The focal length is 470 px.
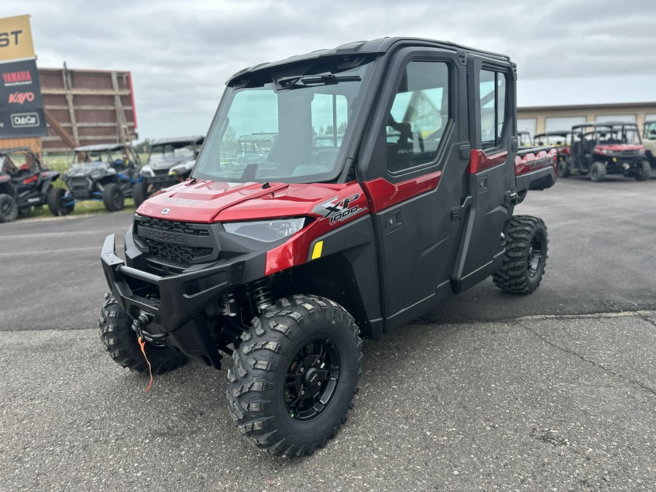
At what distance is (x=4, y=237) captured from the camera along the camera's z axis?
1022 cm

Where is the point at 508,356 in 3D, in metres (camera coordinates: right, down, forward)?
(1.40, 0.86, 3.65)

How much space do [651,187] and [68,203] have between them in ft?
58.6

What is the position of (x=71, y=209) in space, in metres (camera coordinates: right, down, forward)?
(-7.67, -1.09, 14.01)

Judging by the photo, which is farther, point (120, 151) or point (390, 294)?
point (120, 151)

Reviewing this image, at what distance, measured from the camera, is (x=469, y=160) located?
361 centimetres

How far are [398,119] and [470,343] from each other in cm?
198

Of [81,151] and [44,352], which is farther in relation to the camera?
[81,151]

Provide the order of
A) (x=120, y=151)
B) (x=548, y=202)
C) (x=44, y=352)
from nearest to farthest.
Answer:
(x=44, y=352) < (x=548, y=202) < (x=120, y=151)

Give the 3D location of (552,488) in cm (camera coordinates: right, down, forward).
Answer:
(110, 119, 229)

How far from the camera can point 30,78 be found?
18250mm

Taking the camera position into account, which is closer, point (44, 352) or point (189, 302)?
point (189, 302)

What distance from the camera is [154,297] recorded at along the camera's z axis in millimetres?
2811

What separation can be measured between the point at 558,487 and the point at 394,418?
0.94m

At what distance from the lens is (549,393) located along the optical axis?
3.11 m

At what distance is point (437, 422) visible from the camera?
2846mm

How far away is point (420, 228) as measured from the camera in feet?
10.5

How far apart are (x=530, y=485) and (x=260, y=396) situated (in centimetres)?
141

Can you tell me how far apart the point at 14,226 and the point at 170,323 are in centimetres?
1191

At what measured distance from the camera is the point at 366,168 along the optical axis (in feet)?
9.07

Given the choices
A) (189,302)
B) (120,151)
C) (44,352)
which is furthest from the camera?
(120,151)

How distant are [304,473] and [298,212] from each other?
54.5 inches

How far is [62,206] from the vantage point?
1354cm
